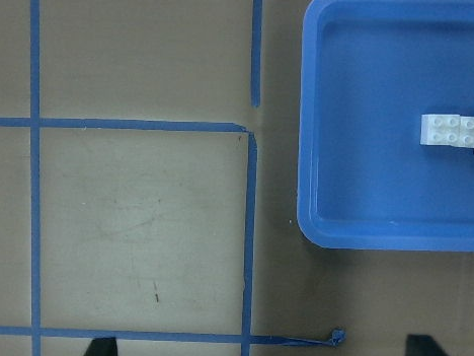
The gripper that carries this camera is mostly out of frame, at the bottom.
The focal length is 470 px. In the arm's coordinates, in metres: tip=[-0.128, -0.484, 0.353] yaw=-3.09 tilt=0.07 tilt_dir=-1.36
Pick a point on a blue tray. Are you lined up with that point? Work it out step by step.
Blue tray: at (392, 56)
Spot straight below the gripper: (245, 208)
Error right in the picture ≈ 0.160 m
Error up in the picture ≈ 0.162 m
Picture right, in the arm's axes = (cos(yaw), sin(yaw)) = (cos(-3.09), sin(-3.09)) = (-0.999, -0.052)
Picture up, in the arm's axes = (-sin(yaw), cos(yaw)) = (0.052, -0.999)
Move = error right × picture right + error up × picture up = 0.160 × (-0.999, -0.052) + 0.162 × (0.052, -0.999) = (-0.151, -0.170) m
New position = tip + move = (-0.128, -0.484) + (-0.151, -0.170) = (-0.279, -0.654) m
Length of the move = √((-0.151)² + (-0.170)²) = 0.227 m
Lined up (within 0.02 m)? 0.227 ≥ 0.02, so no
